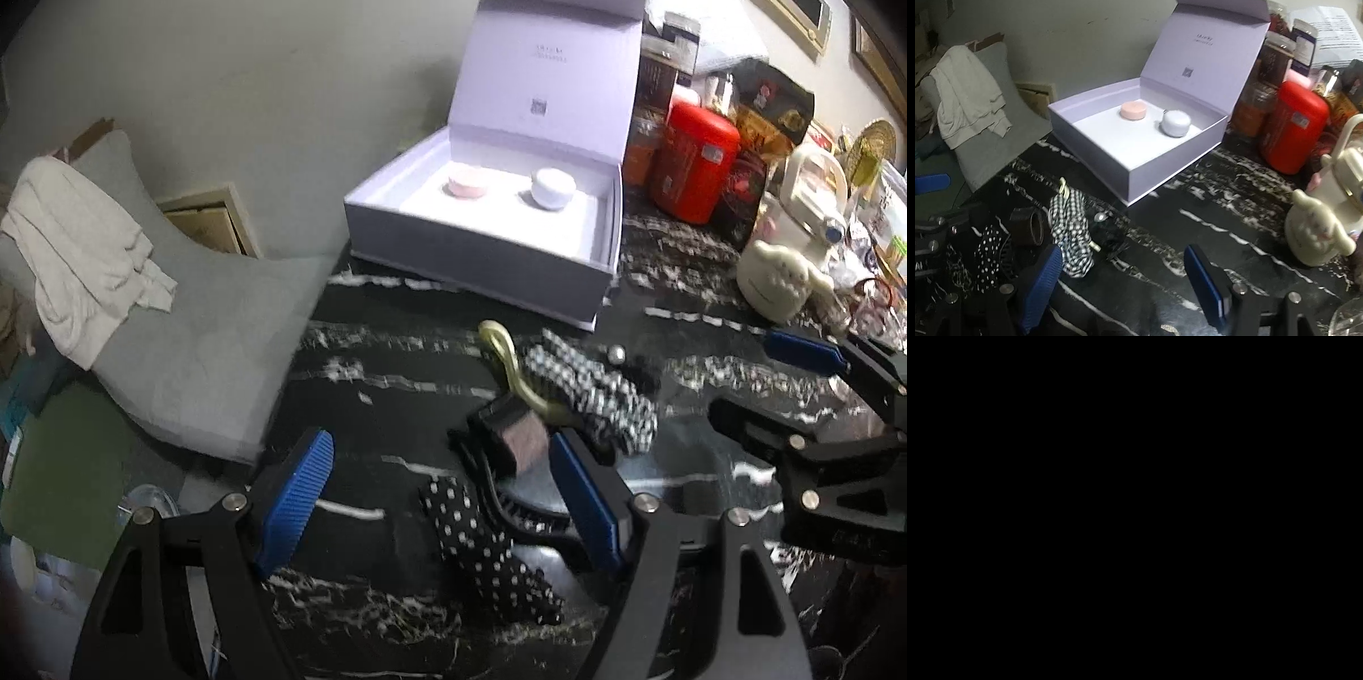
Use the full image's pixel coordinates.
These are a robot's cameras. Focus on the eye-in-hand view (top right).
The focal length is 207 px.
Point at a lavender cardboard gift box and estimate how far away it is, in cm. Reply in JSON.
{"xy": [1158, 179], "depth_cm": 26.8}
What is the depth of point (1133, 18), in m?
0.453
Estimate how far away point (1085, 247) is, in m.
0.176
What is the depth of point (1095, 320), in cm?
16.8
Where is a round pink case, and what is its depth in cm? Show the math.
Pixel: (1133, 111)
Endpoints: (1119, 113), (1147, 108)
Apparent size = √((1147 − 1119)² + (113 − 108)²) = 28 px
Actual size ≈ 5.4 cm
Distance from the camera = focal length × actual size ÷ apparent size = 207 × 5.4 ÷ 28 = 39.9 cm
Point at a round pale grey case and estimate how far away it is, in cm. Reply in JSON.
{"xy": [1176, 123], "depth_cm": 32.8}
